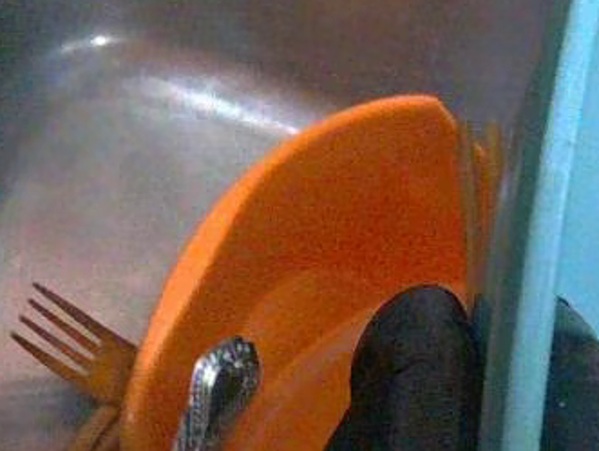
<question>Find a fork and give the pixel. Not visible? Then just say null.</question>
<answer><58, 346></answer>
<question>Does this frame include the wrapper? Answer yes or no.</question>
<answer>no</answer>
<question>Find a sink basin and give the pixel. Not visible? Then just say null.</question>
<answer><100, 47></answer>
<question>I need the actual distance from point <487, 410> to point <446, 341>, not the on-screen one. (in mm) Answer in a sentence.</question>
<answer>Measured in 3D, the distance from point <487, 410> to point <446, 341> is 12 mm.</answer>
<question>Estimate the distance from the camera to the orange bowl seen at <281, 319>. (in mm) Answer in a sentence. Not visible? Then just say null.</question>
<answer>The distance between the lens and the orange bowl seen at <281, 319> is 237 mm.</answer>
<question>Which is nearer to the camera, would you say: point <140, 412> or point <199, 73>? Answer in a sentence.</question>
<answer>Of point <140, 412> and point <199, 73>, the shallower in depth is point <140, 412>.</answer>
